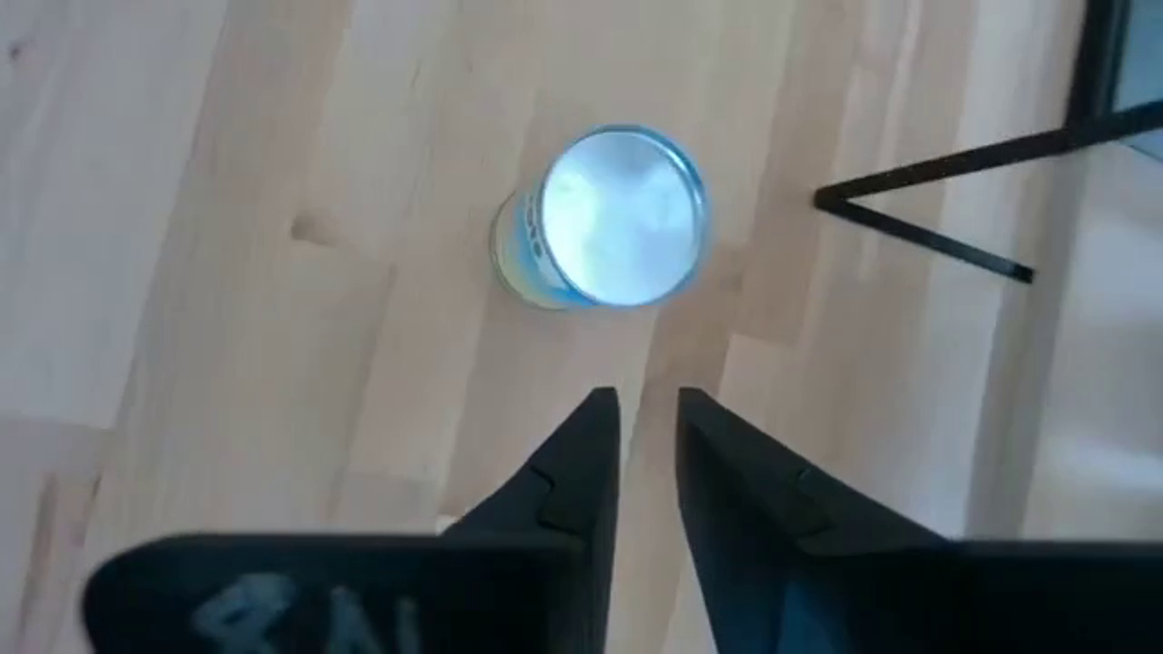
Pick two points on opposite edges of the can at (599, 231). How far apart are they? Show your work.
True size: about 6.2 cm
Opposite edges: (597, 130), (602, 304)
Size in the image = sqrt((602 - 597)^2 + (304 - 130)^2) = 174 px
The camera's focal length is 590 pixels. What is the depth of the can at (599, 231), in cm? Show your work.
Depth = focal length * true size / size in the image = 590 * 6.2 / 174 = 21.0 cm
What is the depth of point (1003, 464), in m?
0.415
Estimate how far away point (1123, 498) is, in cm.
23.3
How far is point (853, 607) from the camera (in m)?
0.049
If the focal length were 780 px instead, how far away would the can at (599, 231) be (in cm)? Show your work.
Depth = focal length * true size / size in the image = 780 * 6.2 / 174 = 27.8 cm
